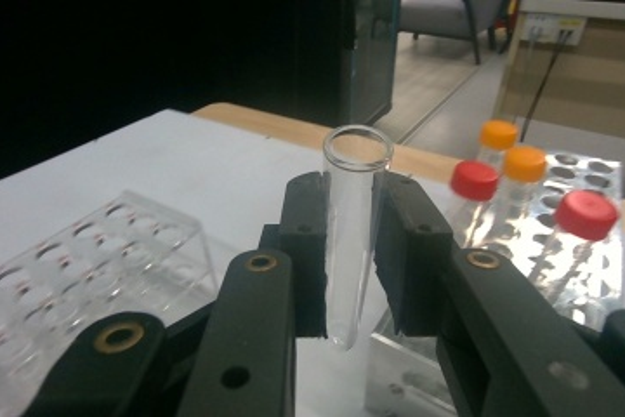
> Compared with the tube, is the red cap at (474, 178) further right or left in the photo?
Right
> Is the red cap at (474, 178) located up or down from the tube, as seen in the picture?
Up
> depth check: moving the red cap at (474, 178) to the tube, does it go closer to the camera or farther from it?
Closer
